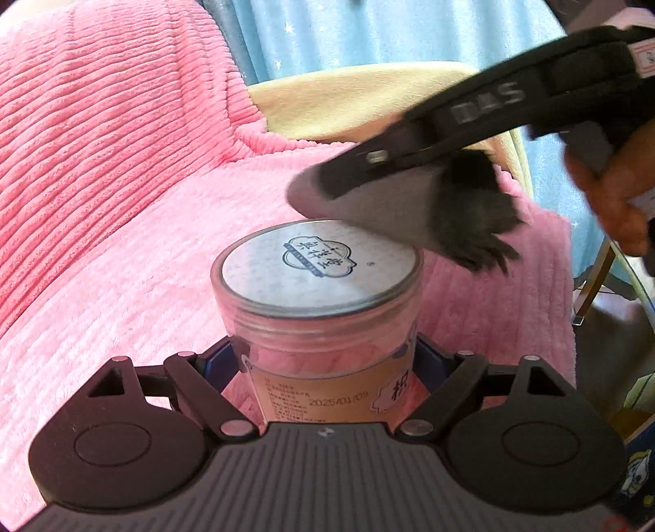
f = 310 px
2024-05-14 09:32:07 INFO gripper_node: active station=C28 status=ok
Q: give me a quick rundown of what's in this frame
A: A clear plastic jar with a printed white lid sits between the dark gripper jaws, in front of pink ribbed fabric. A hand at the right holds a black tool marked DAS, with a grey and black fuzzy piece near its tip above the jar. Behind are a pale yellow cloth and a light blue curtain.
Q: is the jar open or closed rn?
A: It's closed, with the lid on.
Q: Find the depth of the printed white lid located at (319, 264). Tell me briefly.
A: Estimated at 10.7 centimetres.
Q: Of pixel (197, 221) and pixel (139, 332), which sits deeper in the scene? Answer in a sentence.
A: That would be pixel (197, 221).
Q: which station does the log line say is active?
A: Station C28
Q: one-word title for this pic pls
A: Jar
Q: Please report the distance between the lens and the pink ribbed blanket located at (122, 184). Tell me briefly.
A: Maybe 36.1 centimetres.
